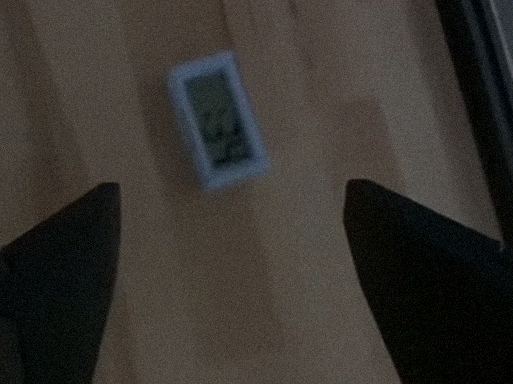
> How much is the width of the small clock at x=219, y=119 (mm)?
about 36 mm
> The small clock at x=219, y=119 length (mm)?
about 63 mm
